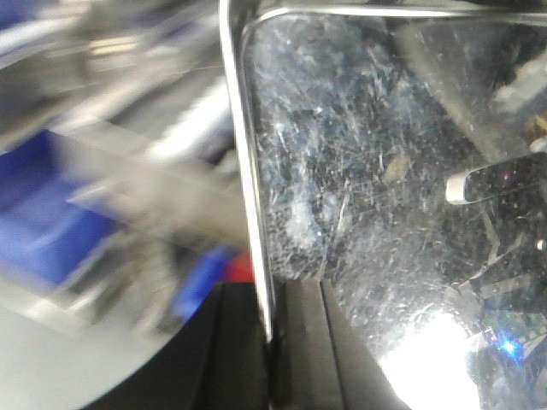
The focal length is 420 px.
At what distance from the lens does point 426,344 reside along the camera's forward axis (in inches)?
6.11

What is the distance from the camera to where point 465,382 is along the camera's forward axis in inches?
6.33

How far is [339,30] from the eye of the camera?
17.5 cm

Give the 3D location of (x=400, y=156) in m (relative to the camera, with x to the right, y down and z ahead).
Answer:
(0.057, -0.012, 0.172)

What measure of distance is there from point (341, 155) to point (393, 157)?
2.4 centimetres

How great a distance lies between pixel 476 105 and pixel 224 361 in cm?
16.8

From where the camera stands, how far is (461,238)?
171 millimetres

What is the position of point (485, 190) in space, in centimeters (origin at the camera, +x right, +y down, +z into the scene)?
(9.7, 0.1, 18.2)

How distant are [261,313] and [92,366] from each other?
1225 millimetres

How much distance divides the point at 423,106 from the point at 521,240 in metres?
0.073

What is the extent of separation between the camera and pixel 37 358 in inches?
44.63

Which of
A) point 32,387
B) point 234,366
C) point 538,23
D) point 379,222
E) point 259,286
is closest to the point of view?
point 234,366

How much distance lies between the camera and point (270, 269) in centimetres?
12.9

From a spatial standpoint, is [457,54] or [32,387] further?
[32,387]

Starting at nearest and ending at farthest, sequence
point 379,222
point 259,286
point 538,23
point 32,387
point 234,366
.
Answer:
point 234,366 < point 259,286 < point 379,222 < point 538,23 < point 32,387

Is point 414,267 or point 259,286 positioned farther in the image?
point 414,267

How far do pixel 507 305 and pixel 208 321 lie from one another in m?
0.144

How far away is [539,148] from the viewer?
0.666 ft

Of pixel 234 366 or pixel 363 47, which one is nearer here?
pixel 234 366

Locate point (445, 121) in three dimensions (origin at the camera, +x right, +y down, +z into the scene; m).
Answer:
(0.079, -0.028, 0.182)

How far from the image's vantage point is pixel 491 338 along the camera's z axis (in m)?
0.169

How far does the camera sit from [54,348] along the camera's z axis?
45.43 inches

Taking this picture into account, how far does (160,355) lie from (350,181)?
0.104 metres
